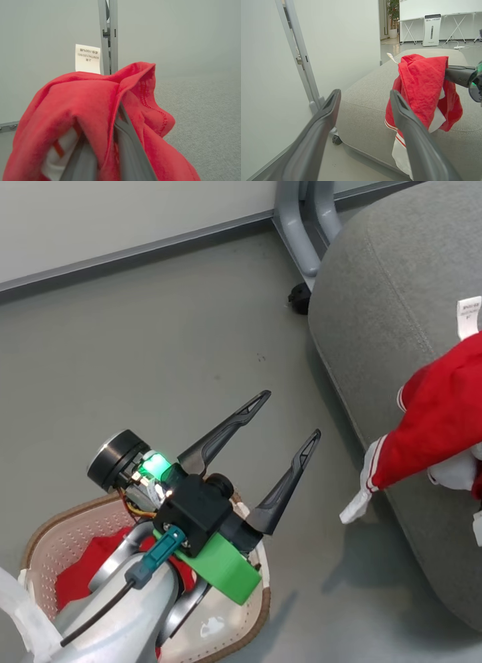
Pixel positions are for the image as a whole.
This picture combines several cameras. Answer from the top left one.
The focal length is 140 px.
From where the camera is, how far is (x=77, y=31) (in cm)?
57.9

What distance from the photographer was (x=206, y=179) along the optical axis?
0.649ft

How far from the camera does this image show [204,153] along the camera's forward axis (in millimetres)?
228

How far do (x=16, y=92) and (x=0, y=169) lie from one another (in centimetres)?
33.7

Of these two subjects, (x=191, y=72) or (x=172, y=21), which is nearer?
(x=172, y=21)

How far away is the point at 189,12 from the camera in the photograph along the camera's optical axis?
678mm

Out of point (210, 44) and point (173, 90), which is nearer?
point (173, 90)

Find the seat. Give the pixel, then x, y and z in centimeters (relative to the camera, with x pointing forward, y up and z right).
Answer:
[229,108], at (32.0, -3.9, 23.2)

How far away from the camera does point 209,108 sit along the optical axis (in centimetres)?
32.6

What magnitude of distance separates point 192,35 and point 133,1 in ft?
1.16

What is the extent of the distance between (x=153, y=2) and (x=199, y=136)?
1.899 feet

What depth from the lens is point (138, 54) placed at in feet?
2.32

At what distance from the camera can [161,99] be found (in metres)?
0.37

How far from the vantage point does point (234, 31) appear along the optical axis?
802 millimetres

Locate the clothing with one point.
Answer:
(80, 103)

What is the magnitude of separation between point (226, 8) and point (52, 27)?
824mm

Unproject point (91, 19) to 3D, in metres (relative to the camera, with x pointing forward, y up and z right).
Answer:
(0.575, 0.298, -0.122)

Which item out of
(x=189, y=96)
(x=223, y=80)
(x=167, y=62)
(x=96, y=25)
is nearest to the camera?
(x=189, y=96)

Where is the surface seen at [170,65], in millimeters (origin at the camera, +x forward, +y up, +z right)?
(788, 132, 266)
